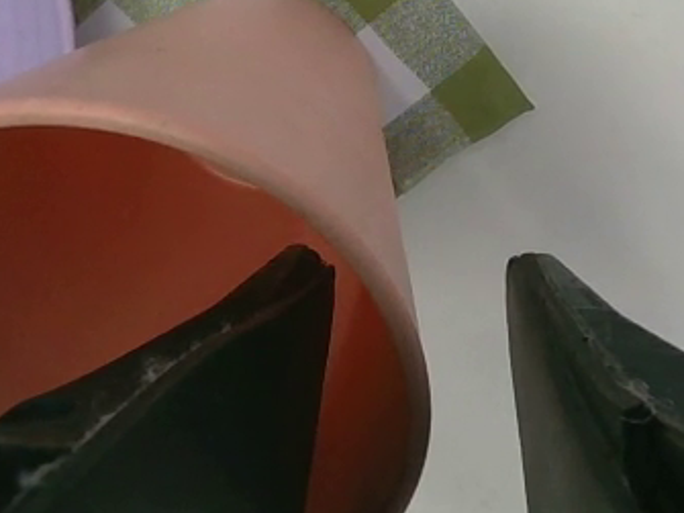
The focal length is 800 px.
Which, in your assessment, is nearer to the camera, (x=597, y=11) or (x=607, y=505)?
(x=607, y=505)

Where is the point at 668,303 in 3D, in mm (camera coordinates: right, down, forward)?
(106, 15, 253)

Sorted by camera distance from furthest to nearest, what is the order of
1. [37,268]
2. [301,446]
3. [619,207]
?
1. [619,207]
2. [37,268]
3. [301,446]

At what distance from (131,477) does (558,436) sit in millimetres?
59

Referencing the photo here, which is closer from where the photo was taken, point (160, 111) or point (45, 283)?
point (160, 111)

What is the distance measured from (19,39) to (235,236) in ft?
0.243

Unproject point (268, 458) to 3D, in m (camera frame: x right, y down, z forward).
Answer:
(-0.009, 0.025, 0.104)

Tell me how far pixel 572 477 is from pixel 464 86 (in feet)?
0.469

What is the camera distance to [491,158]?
0.765 feet

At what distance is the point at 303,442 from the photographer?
5.08 inches

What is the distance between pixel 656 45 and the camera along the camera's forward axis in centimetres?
22.0

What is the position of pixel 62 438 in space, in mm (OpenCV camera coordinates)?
(-21, 14, 66)

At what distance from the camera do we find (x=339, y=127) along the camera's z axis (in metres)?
0.130

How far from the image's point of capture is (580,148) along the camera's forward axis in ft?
0.761

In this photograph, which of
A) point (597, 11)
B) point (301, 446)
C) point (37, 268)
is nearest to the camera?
point (301, 446)

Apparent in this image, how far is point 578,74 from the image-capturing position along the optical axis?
22.3 cm

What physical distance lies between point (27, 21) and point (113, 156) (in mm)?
48

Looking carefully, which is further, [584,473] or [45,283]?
[45,283]

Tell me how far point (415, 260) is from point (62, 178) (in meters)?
0.113

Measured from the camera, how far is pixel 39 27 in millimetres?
200

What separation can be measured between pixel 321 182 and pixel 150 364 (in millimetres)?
28

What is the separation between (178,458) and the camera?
0.071 metres

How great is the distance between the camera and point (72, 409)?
78 mm
